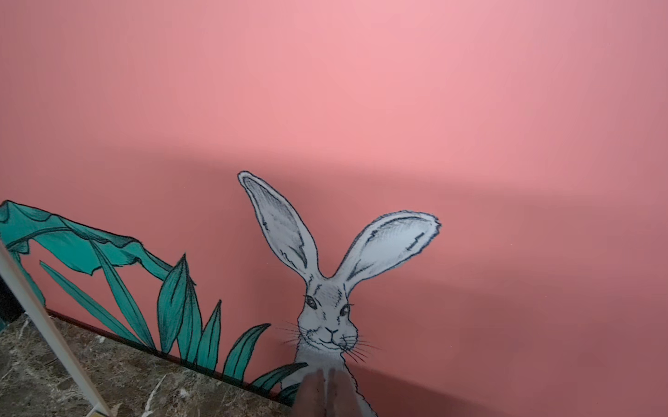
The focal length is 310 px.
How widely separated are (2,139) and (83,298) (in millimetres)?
226

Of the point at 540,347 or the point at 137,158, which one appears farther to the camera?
the point at 137,158

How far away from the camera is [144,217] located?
12.63 inches

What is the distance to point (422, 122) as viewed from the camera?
20.7 centimetres

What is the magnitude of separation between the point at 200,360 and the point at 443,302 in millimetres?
341

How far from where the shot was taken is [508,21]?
0.172 meters

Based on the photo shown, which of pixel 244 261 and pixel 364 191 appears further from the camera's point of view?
pixel 244 261

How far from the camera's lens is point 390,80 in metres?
0.201

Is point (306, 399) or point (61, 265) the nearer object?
point (306, 399)

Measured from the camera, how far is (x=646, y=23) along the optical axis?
159mm

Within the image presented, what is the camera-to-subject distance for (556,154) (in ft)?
0.641

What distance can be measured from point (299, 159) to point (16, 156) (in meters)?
0.332

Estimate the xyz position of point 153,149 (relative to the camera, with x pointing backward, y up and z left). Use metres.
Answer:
(-0.275, 0.050, 0.163)

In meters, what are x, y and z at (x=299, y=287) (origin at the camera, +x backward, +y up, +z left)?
(-0.307, -0.074, 0.035)

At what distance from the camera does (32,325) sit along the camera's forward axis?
45.7 centimetres

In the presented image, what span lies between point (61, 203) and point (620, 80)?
50.2cm

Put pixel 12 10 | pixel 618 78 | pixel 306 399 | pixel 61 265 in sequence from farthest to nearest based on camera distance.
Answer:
1. pixel 61 265
2. pixel 12 10
3. pixel 618 78
4. pixel 306 399

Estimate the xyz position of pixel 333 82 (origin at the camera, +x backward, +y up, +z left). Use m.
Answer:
(-0.210, 0.079, 0.001)

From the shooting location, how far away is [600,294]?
0.229m

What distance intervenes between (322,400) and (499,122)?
0.603 feet

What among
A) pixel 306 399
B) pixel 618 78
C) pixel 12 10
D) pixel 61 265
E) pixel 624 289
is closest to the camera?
pixel 306 399

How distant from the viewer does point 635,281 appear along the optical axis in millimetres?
218

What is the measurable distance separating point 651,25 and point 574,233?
114 mm
